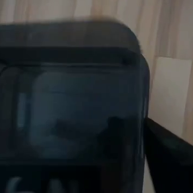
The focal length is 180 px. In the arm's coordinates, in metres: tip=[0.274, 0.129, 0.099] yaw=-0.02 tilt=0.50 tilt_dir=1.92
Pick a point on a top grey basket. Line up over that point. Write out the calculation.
Top grey basket: at (54, 106)
Spot straight below the gripper: (145, 122)
Offset right in the picture ≈ -0.104 m
Offset up in the picture ≈ 0.019 m
Picture right, in the arm's axes = (cos(yaw), sin(yaw)) = (cos(-0.02), sin(-0.02)) = (1.000, -0.020)
Picture up, in the arm's axes = (-sin(yaw), cos(yaw)) = (0.020, 1.000)
Move = offset right × picture right + offset up × picture up = -0.104 × (1.000, -0.020) + 0.019 × (0.020, 1.000) = (-0.104, 0.021) m
New position = tip + move = (0.274, 0.129) + (-0.104, 0.021) = (0.170, 0.150) m
Distance to move = √((-0.104)² + 0.021²) = 0.106 m
Lined up already (within 0.02 m)? 0.106 ≥ 0.02, so no
